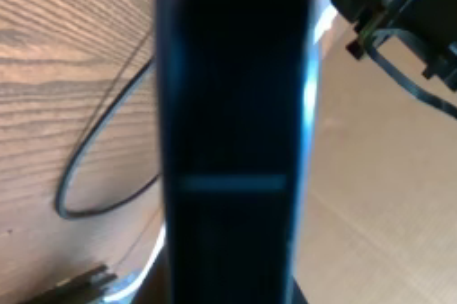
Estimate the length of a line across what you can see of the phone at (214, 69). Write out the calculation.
True size ≈ 1.3 cm
Endpoints: (157, 69), (315, 69)
Size in the image = 315 - 157 = 158 px
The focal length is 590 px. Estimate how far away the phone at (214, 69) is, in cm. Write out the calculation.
Distance = focal length · true size / size in the image = 590 · 1.3 / 158 = 4.9 cm
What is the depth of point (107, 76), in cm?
31.1
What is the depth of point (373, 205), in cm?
93.3
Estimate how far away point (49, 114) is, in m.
0.282
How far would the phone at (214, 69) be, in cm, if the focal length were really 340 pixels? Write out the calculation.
Distance = focal length · true size / size in the image = 340 · 1.3 / 158 = 2.8 cm
